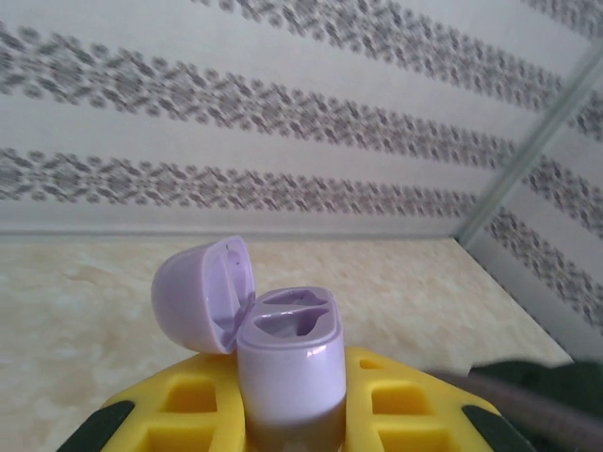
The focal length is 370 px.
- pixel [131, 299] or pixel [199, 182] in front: Pixel [131, 299].
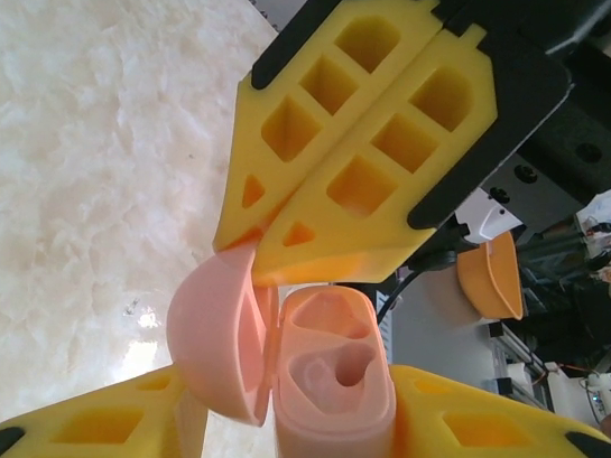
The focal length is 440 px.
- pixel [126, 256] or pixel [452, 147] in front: Pixel [452, 147].
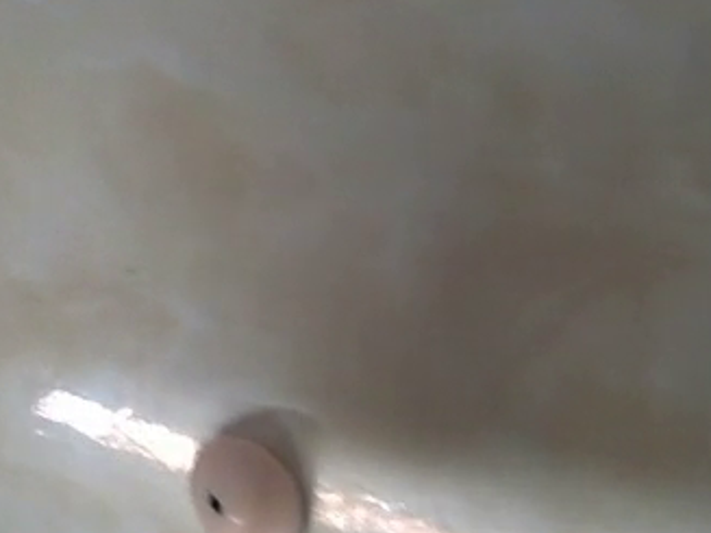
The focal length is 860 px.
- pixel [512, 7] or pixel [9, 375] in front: Pixel [512, 7].
